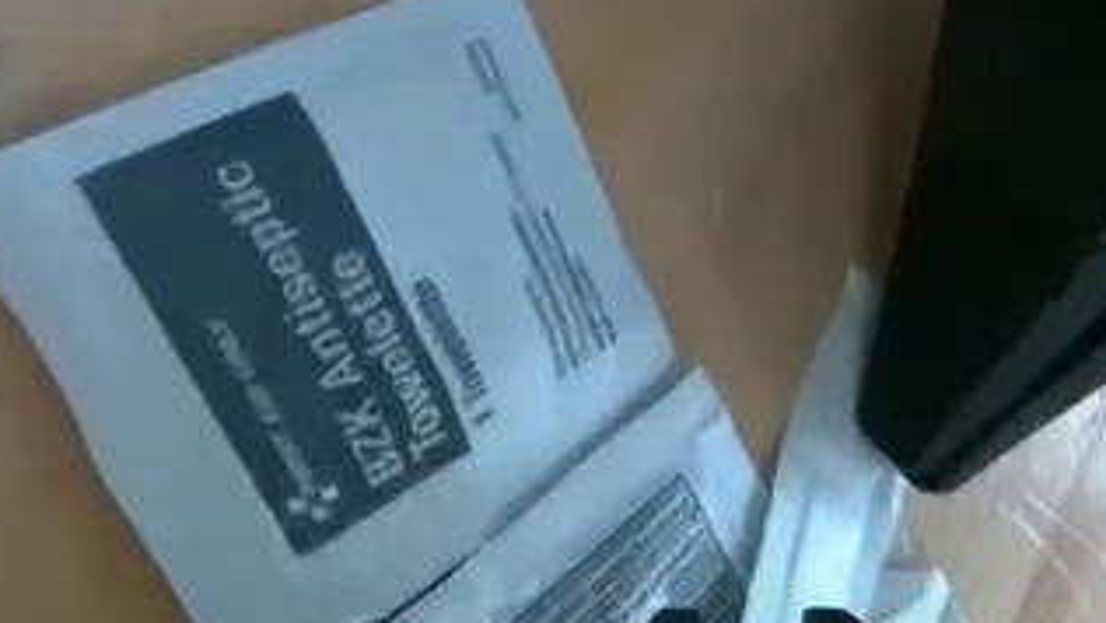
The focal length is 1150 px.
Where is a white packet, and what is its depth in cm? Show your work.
Position in the image: (306, 260)
Opposite edges: (88, 443), (595, 190)
Span in the image = √((595 - 88)² + (443 - 190)²) = 567 px
True span ≈ 5.4 cm
Distance = focal length × true span / span in the image = 1150 × 5.4 / 567 = 11.0 cm
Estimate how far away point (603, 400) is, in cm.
12.2
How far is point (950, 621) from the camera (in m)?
0.154
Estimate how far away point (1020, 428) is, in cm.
13.5
